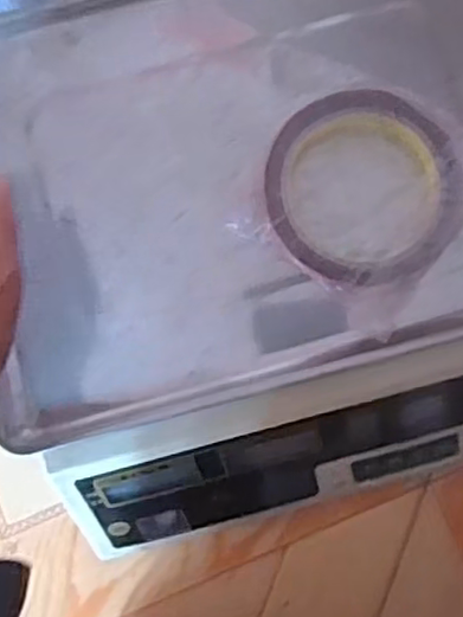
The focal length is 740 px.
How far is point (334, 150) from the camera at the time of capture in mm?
380

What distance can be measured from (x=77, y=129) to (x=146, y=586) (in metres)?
0.303

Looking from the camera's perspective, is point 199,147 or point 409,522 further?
point 409,522

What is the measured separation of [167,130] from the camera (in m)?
0.404

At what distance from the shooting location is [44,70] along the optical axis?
40.8cm

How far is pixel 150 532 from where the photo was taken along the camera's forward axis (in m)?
0.483

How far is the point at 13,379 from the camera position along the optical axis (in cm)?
39.8

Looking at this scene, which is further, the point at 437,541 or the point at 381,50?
the point at 437,541

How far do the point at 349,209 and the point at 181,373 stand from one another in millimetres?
125

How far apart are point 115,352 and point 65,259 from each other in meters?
0.057

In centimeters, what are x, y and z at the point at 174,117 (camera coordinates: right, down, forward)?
(-3.2, -10.6, 40.4)

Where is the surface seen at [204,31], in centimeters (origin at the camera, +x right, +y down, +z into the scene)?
(-1.5, -15.5, 40.1)

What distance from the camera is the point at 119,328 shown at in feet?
1.328

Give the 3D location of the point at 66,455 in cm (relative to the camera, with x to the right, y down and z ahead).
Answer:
(-9.2, 8.1, 43.2)

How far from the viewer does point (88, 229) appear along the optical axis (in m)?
0.407

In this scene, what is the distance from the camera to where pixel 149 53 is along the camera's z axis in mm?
405

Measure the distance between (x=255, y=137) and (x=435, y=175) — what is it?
0.100 meters

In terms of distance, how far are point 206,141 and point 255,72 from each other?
48mm

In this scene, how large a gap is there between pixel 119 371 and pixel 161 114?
0.142 meters

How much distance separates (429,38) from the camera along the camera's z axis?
396 mm

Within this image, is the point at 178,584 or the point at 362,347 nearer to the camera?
the point at 362,347
